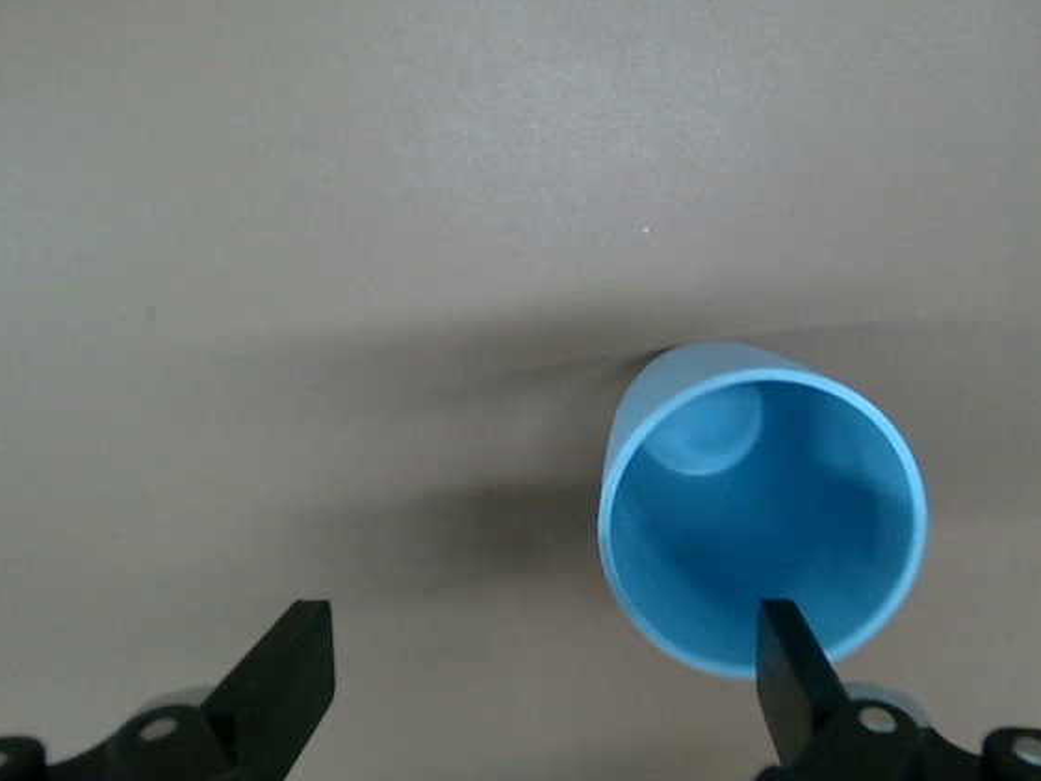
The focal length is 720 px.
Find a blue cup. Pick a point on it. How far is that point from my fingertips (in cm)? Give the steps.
Where the fingertips would meet: pixel (547, 615), depth ≈ 16.4 cm
Blue cup: pixel (761, 483), depth ≈ 26.1 cm
Forward = object depth - fingertip depth = 26.1 - 16.4 = 9.7 cm
Right of the fingertips ≈ 7.2 cm
Down from the fingertips ≈ -1.2 cm
Straight-line distance = sqrt(forward^2 + right^2 + down^2) = sqrt(9.7^2 + 7.2^2 + (-1.2)^2) = 12.1 cm
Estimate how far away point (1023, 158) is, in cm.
25.9
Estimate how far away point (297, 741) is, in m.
0.133
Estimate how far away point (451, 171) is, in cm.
25.7
